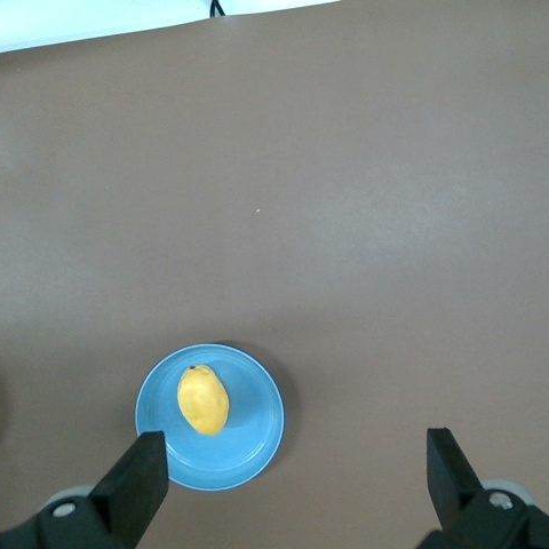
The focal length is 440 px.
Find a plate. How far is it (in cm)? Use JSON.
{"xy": [249, 439], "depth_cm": 60.5}
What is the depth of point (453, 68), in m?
0.587
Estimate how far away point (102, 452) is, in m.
0.613
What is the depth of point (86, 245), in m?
0.600
